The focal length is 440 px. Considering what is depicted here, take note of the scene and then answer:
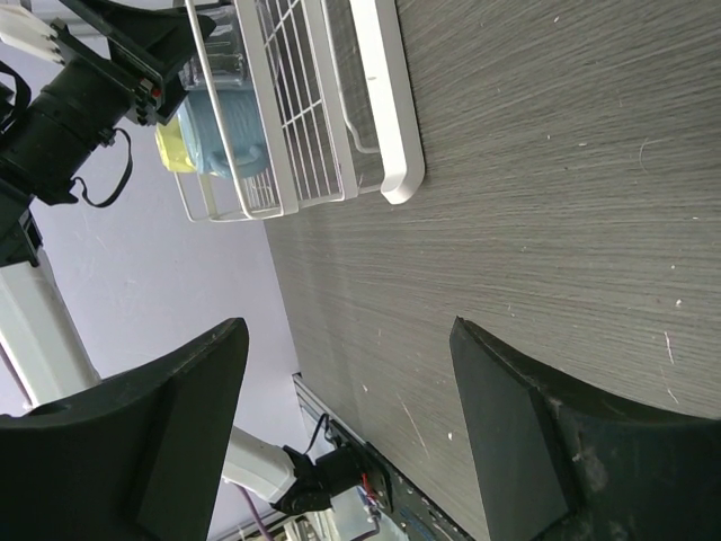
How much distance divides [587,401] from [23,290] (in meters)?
0.45

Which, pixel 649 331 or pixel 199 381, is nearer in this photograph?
pixel 199 381

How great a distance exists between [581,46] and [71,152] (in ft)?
1.26

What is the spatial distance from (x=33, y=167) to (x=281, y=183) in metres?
0.20

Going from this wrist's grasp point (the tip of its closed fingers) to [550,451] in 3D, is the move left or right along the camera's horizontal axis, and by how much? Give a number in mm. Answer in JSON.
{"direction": "right", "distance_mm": 36}

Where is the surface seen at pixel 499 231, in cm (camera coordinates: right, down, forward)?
(9.8, -3.0, 29.9)

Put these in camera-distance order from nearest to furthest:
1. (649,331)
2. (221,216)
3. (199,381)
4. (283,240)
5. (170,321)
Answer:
(199,381), (649,331), (221,216), (283,240), (170,321)

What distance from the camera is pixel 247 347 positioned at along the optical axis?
5.99 inches

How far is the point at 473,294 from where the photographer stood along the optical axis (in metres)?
0.34

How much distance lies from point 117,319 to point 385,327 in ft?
1.85

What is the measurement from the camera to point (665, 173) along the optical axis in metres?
0.20

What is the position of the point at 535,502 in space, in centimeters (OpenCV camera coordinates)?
(3.4, 4.2, 8.2)

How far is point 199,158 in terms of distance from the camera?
1.684 ft

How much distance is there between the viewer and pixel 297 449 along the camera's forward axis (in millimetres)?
1005

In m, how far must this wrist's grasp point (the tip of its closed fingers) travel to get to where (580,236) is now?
0.17

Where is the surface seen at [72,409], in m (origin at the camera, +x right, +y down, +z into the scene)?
(-0.047, 0.023, 0.074)

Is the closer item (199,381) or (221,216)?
(199,381)

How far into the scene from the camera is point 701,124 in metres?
0.18

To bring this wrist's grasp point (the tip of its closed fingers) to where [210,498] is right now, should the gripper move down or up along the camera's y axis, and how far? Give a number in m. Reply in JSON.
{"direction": "down", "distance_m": 0.040}

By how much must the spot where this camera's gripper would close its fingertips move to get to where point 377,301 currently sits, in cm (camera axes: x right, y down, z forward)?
(2.9, 1.1, 34.9)

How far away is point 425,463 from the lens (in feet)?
1.66

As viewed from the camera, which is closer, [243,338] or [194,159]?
[243,338]

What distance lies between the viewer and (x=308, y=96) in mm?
506

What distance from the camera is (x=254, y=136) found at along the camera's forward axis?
52.7cm

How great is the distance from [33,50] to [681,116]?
0.48 metres

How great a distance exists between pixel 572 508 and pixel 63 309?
46.6 cm

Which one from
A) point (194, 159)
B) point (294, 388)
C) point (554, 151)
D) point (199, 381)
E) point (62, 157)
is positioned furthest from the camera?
point (294, 388)
